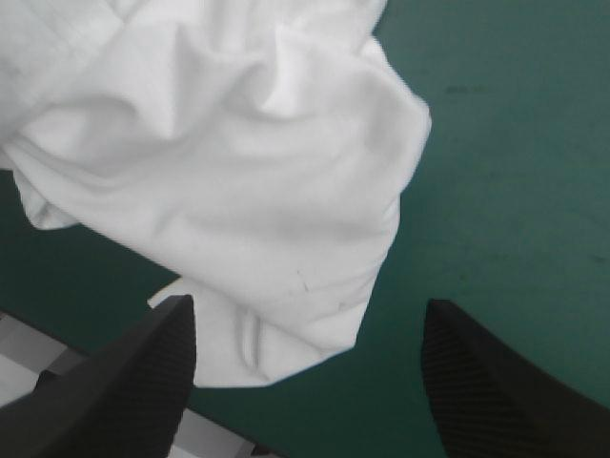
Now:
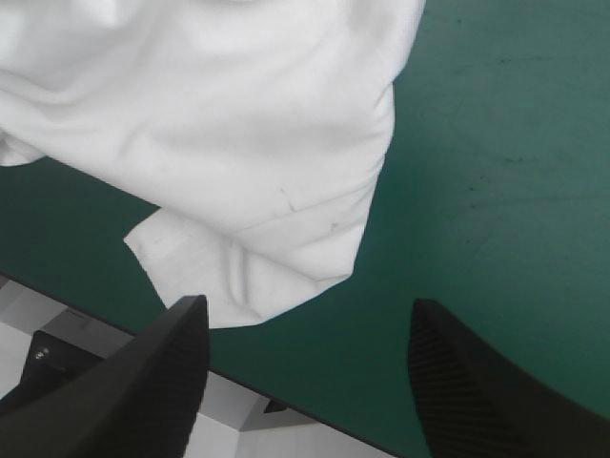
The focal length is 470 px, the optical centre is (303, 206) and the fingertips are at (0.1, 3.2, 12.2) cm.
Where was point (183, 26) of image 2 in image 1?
[223, 133]
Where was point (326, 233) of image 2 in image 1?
[334, 310]
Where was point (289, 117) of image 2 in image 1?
[309, 213]
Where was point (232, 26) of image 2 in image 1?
[265, 136]
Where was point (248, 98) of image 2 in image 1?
[275, 195]
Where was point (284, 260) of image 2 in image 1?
[295, 331]
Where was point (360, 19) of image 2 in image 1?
[376, 141]
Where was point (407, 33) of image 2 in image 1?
[414, 156]
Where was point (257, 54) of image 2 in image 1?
[285, 161]
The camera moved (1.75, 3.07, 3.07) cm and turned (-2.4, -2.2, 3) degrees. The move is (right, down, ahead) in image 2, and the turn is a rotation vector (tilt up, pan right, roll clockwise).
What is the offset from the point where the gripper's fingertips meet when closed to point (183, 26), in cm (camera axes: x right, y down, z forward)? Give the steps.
Match in image 1: (223, 133)
Lens distortion: small
Without the rotation = (223, 133) rotated by (2.4, 2.2, -3) degrees = (237, 117)
Shift in y = 117 - 26 = 91 px
Pixels from centre = 117 - 206 = -89 px
Depth = (focal length × move down - pixels from centre × move ahead) / shift = (470 × 3.07 - (-89) × 3.07) / 91 = (1442.9 - (-273.23)) / 91 = 1716.13 / 91 = 18.9 cm
Right of the camera = (x - centre x) × depth / focal length = (183 - 303) × 18.9 / 470 = -4.8 cm
Down from the camera = (y - centre y) × depth / focal length = (26 - 206) × 18.9 / 470 = -7.2 cm
Offset = (right, down, depth) - fingertips = (-4.8, -7.2, 18.9) - (0.1, 3.2, 12.2) = (-4.9, -10.4, 6.7) cm
Between the fingers? no
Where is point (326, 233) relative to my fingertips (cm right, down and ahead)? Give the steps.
Match in image 1: (334, 310)
Lens distortion: small
Without the rotation = (334, 310) rotated by (2.4, 2.2, -3) degrees = (357, 288)
Shift in y = 288 - 233 = 55 px
Pixels from centre = 288 - 206 = 82 px
Depth = (focal length × move down - pixels from centre × move ahead) / shift = (470 × 3.07 - 82 × 3.07) / 55 = (1442.9 - 251.74) / 55 = 1191.16 / 55 = 21.7 cm
Right of the camera = (x - centre x) × depth / focal length = (326 - 303) × 21.7 / 470 = 1.1 cm
Down from the camera = (y - centre y) × depth / focal length = (233 - 206) × 21.7 / 470 = 1.2 cm
Offset = (right, down, depth) - fingertips = (1.1, 1.2, 21.7) - (0.1, 3.2, 12.2) = (1.0, -2.0, 9.5) cm
Between the fingers? no
